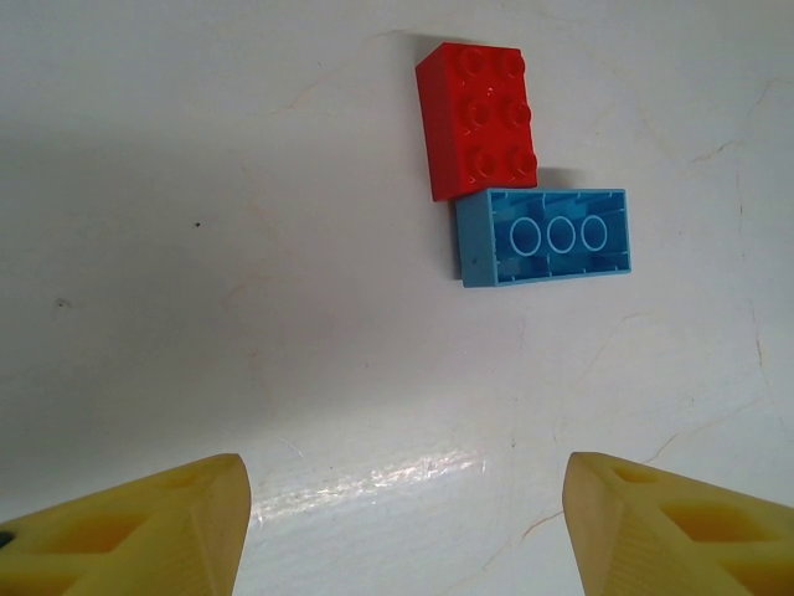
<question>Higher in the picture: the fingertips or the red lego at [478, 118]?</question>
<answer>the red lego at [478, 118]</answer>
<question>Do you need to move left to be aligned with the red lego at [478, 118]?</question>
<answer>nope</answer>
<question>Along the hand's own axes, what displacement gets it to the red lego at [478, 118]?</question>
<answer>0.024m to the right / 0.056m up / 0.098m forward</answer>
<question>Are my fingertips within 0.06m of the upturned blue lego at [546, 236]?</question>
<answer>nope</answer>
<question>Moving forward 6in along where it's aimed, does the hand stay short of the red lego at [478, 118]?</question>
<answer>nope</answer>
